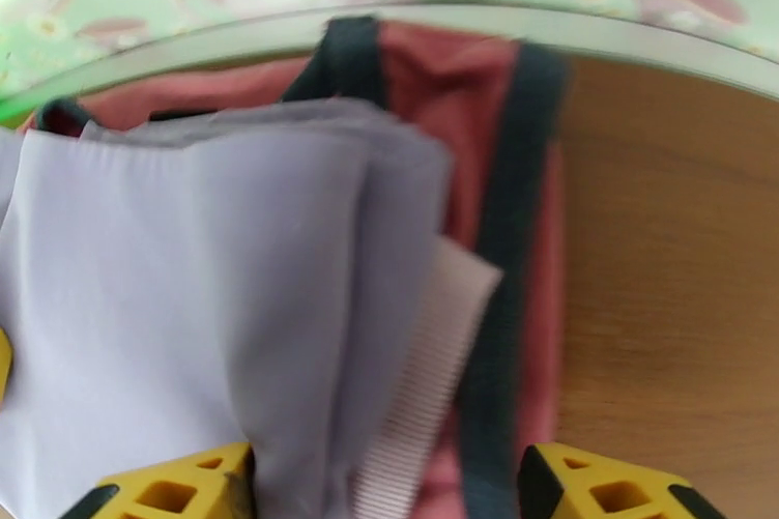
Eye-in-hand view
To reach the cloth near (242, 243), the hand has to go left.
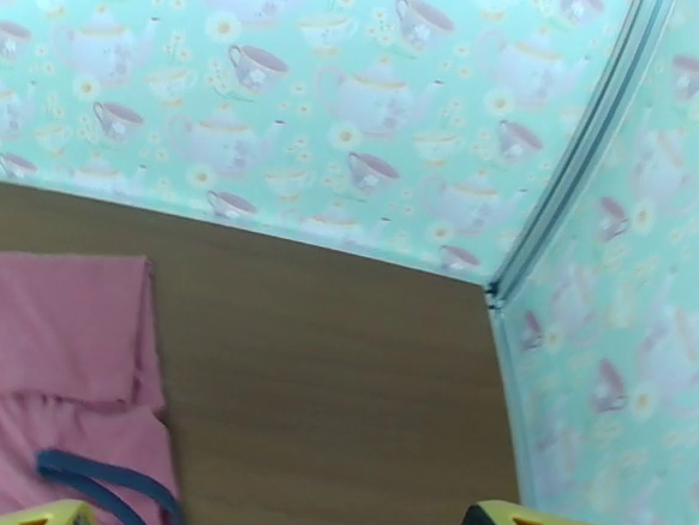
To reach the cloth near (17, 399), the hand has to go left.
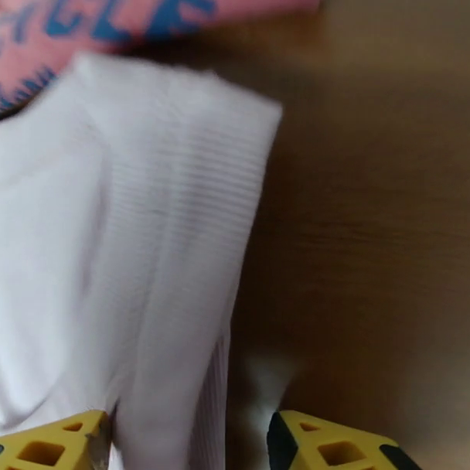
To reach the fabric near (79, 230), the hand has to go left.
